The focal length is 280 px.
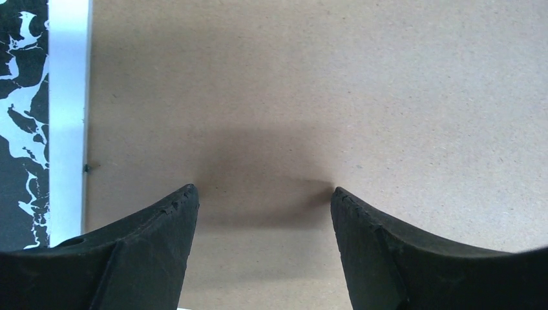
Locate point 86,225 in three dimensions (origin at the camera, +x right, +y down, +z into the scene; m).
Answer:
(-0.106, 0.040, 0.161)

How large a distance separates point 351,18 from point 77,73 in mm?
141

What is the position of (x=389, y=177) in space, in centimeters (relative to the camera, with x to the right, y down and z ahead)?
(6.9, 1.1, 15.8)

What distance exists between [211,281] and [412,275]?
0.424 feet

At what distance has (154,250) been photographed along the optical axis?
9.2 cm

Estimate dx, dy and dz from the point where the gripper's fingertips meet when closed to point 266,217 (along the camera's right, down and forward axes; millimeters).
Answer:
(1, 16, 8)

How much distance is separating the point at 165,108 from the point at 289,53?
0.071 m

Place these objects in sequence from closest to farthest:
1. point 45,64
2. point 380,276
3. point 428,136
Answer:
point 380,276 → point 45,64 → point 428,136

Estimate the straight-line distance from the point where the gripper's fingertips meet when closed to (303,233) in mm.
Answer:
36

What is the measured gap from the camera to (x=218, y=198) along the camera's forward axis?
0.153m

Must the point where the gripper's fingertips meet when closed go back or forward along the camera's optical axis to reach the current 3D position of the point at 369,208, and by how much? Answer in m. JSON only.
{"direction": "back", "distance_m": 0.041}

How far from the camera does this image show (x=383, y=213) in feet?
0.341

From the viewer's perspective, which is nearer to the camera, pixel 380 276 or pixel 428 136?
pixel 380 276

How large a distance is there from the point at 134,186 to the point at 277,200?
8.0 centimetres

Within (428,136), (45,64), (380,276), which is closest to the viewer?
(380,276)

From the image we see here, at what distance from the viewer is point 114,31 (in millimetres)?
135

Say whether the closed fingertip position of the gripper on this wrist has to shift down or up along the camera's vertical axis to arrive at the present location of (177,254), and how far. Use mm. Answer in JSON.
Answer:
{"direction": "down", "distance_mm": 22}

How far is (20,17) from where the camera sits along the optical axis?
0.415 ft

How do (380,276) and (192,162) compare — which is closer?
(380,276)

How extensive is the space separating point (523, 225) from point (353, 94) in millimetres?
135

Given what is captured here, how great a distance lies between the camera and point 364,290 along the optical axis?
0.099 meters

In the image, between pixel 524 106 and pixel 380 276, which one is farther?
pixel 524 106

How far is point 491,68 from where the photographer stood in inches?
5.90

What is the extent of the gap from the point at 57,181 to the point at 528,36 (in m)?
0.267

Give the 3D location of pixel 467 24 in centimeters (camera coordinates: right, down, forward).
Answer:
(10.5, -7.0, 14.6)

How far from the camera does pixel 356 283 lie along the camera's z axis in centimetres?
10.7

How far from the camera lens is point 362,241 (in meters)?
0.100
